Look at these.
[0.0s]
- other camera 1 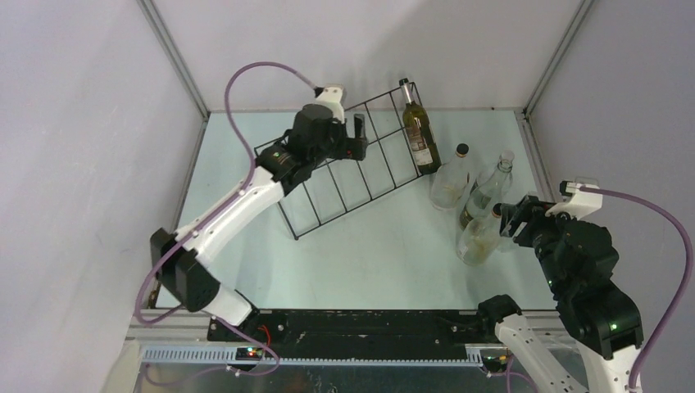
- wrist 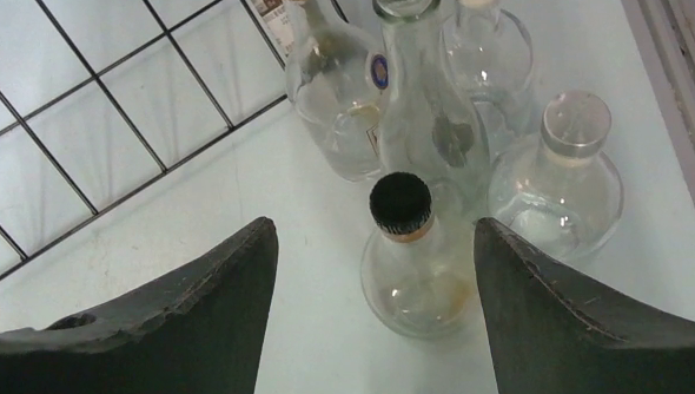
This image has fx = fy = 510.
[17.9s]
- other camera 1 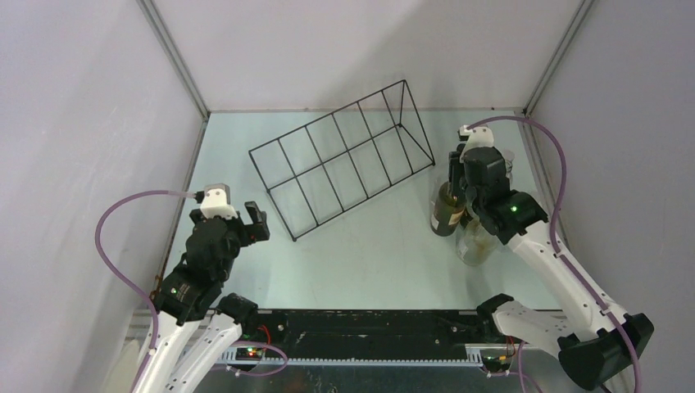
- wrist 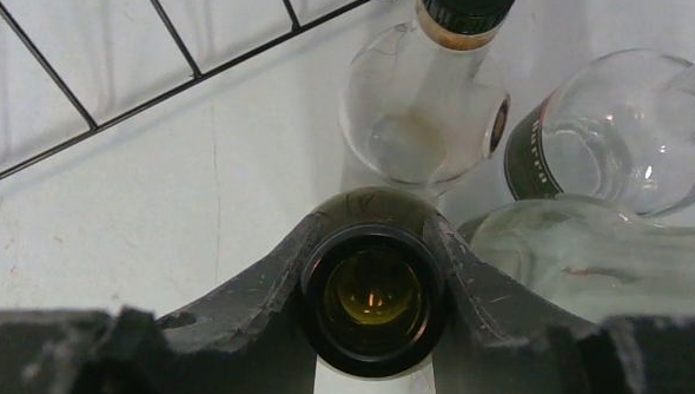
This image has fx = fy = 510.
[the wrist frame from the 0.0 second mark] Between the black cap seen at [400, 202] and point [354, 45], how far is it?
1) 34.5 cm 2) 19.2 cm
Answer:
2
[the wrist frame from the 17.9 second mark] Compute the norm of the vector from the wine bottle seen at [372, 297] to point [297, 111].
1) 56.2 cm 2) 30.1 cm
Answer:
2
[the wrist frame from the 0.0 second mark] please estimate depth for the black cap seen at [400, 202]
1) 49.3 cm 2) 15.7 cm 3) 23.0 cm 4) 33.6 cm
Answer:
3
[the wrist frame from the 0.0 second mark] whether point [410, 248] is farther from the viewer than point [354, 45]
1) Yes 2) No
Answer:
2
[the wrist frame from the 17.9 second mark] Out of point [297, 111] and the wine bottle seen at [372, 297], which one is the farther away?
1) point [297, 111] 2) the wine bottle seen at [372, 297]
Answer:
1
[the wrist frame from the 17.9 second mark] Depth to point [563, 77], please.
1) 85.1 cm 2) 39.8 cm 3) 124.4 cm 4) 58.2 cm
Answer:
2
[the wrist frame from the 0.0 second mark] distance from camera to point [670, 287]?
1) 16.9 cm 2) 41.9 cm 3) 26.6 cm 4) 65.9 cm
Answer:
2
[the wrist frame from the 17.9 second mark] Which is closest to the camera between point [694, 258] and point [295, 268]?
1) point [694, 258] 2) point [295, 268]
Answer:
2
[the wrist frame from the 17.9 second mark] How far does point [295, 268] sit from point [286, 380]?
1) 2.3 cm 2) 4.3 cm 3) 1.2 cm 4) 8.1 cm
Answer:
1
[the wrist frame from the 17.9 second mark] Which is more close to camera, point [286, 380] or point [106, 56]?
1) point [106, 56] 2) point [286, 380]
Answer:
2
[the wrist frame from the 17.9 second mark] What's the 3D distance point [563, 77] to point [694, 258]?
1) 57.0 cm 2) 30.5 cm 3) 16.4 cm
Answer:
2
